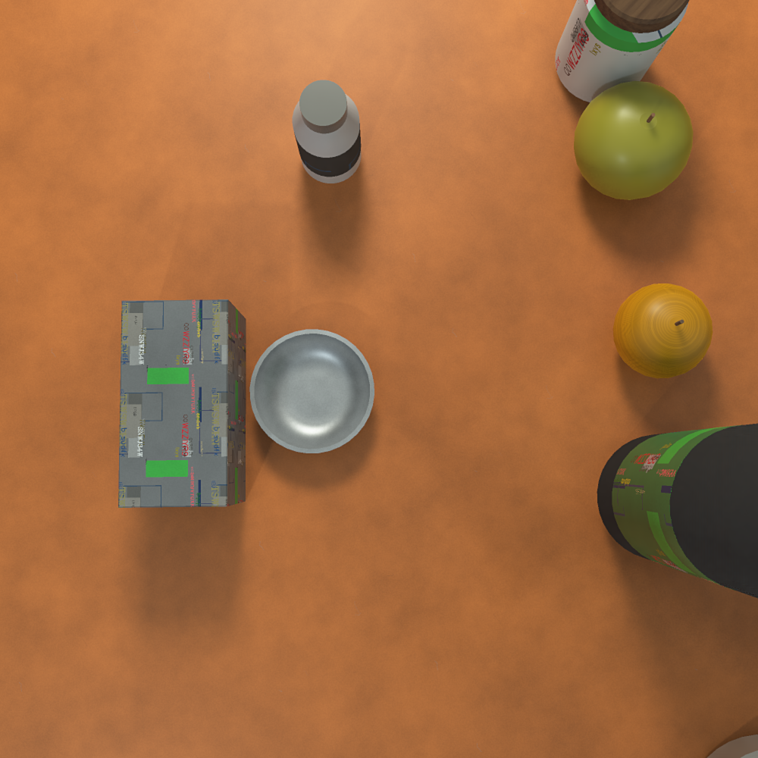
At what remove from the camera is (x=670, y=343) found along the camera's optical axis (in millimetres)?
569

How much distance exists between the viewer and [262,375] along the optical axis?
610mm

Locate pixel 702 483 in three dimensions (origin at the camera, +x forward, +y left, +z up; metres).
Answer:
(0.422, -0.156, -0.051)

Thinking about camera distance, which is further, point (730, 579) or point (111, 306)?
point (111, 306)

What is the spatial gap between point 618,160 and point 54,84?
40.9 centimetres

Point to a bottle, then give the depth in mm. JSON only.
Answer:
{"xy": [327, 132], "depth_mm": 560}

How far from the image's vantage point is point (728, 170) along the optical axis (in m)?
0.640

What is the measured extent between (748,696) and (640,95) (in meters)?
0.413

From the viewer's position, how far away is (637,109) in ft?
1.869

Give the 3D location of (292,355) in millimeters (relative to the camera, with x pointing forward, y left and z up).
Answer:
(619, 61, 16)

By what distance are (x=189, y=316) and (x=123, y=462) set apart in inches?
3.93

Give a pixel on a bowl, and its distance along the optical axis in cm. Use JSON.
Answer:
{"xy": [311, 391], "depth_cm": 62.0}

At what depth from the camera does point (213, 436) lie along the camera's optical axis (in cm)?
54.5

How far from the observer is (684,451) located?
0.473 m

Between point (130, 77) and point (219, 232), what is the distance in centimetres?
13.5

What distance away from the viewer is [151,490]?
541 mm

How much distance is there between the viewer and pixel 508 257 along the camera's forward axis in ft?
2.078

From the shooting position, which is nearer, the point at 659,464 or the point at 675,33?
the point at 659,464

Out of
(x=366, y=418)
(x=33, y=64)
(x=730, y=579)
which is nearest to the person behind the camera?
(x=730, y=579)
